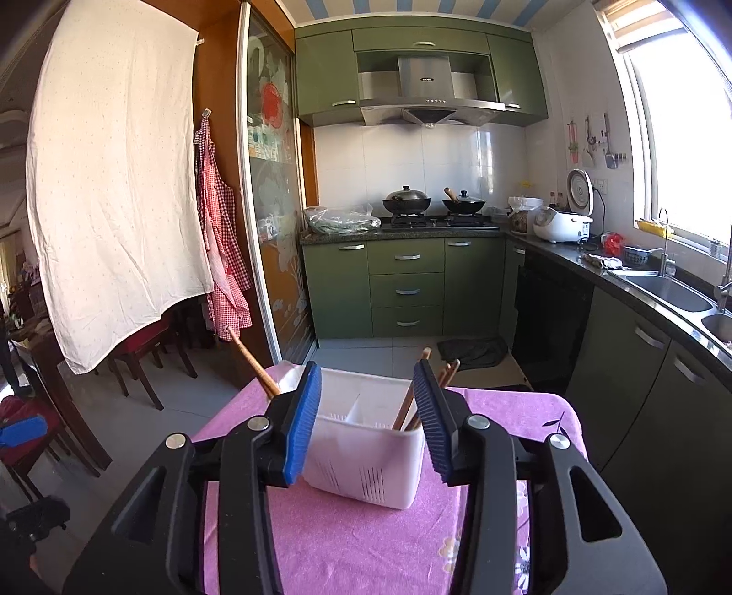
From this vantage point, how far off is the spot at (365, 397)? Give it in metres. 0.259 m, roughly.
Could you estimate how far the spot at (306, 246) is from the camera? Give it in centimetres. Looks like 170.5 cm.
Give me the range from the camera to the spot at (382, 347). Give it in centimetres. I'd estimate 196.1 cm.
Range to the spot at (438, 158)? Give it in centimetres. It's about 191.6 cm away.
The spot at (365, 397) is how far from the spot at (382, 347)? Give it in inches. Best guess: 67.8 in.
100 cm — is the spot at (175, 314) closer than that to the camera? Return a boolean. false
